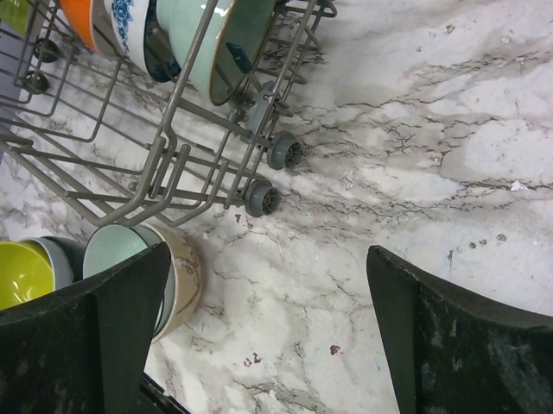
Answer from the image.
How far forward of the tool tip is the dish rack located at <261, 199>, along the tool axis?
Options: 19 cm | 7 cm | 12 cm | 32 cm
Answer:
12 cm
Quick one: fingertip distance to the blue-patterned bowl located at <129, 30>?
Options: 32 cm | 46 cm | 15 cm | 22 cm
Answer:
22 cm
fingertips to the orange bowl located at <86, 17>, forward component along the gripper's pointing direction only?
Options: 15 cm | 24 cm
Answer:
24 cm
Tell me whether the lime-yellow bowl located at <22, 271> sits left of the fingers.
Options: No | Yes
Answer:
Yes
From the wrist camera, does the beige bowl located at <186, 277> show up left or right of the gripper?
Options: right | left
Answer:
left
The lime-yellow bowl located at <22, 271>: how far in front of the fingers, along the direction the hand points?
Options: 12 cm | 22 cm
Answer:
12 cm
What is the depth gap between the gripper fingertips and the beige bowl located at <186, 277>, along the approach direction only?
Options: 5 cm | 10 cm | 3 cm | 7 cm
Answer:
7 cm
